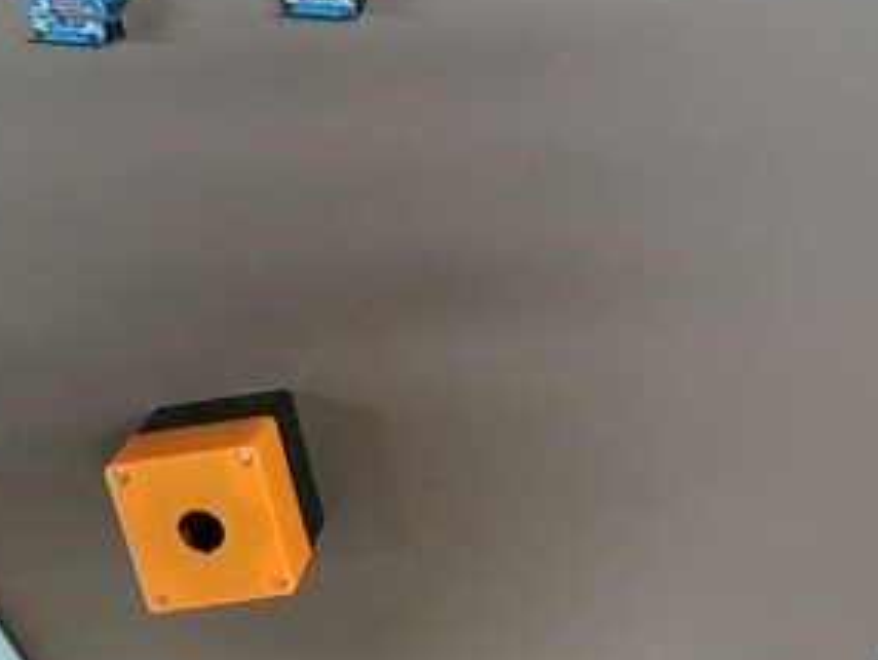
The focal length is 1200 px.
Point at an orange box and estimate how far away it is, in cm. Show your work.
Location: (214, 495)
Edges: (191, 404), (240, 598)
Apparent span = sqrt((240 - 191)^2 + (598 - 404)^2) = 200 px
Actual span: about 9.6 cm
Distance from the camera = focal length * actual span / apparent span = 1200 * 9.6 / 200 = 57.6 cm
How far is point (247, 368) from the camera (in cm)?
58.9
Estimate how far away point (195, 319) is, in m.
0.582
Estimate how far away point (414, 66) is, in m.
0.543
